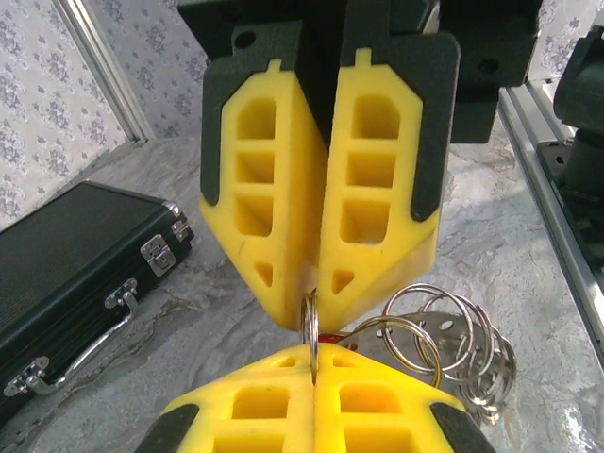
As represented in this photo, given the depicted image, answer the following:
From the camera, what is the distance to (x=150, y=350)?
0.336m

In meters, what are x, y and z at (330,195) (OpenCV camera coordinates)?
(0.005, -0.007, 0.084)

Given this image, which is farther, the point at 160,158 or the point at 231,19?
the point at 160,158

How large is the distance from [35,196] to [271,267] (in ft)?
2.270

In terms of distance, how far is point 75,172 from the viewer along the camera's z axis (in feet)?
2.255

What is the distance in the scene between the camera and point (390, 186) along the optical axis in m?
0.089

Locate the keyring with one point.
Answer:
(311, 330)

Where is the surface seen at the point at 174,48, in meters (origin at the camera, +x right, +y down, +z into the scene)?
(-0.251, -0.338, 0.696)

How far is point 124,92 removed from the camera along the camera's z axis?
2.512 feet

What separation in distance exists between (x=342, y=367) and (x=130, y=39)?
81.3 cm

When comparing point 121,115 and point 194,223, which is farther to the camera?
point 121,115

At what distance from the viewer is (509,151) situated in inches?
18.12

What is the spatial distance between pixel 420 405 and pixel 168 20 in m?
0.772

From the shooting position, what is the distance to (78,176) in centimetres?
68.8

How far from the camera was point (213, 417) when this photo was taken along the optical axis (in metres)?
0.061

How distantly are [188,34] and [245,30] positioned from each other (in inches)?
26.67

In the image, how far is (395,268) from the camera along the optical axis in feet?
0.269

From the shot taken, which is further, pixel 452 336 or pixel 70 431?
pixel 70 431
